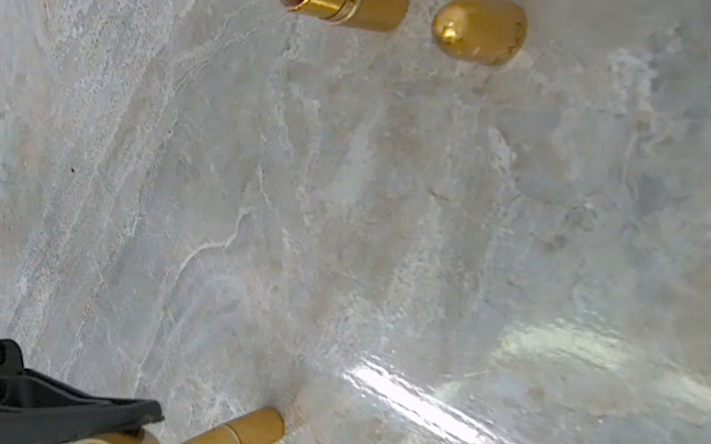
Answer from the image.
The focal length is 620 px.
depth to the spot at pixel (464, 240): 25.3 cm
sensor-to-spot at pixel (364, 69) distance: 27.1 cm
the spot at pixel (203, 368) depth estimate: 33.5 cm
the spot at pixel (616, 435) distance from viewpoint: 23.1 cm
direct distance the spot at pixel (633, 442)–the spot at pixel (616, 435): 0.5 cm
